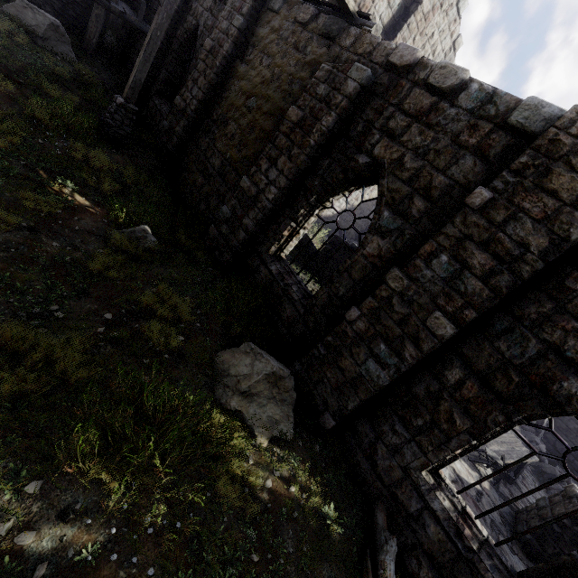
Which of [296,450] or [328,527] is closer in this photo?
[328,527]

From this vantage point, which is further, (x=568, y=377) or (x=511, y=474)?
(x=511, y=474)

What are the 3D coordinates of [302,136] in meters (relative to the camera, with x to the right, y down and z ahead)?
(0.30, -3.43, 6.52)

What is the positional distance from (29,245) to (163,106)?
9.18 metres

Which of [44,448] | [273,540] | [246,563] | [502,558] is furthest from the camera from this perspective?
[502,558]

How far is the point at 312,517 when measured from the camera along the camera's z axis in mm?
3965

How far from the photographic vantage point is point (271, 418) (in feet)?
15.6

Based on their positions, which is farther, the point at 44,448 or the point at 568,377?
the point at 568,377

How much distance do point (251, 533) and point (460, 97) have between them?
715cm

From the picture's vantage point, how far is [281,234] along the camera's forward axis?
7082 mm

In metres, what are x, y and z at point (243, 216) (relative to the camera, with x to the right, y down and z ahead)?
(-1.17, -1.87, 7.42)

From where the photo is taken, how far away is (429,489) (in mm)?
4562

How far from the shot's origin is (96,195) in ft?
23.7

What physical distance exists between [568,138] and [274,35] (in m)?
7.70

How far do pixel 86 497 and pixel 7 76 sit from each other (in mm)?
10981

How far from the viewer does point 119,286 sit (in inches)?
211

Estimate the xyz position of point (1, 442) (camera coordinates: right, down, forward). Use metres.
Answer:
(-2.78, 1.49, 2.79)

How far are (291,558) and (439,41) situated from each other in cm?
1790

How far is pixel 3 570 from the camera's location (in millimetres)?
2258

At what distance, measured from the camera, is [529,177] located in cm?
394

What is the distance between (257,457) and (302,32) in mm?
9553

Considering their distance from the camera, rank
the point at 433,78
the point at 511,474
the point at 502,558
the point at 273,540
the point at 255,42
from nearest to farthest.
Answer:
the point at 273,540
the point at 502,558
the point at 433,78
the point at 255,42
the point at 511,474

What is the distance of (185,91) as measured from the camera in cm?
987
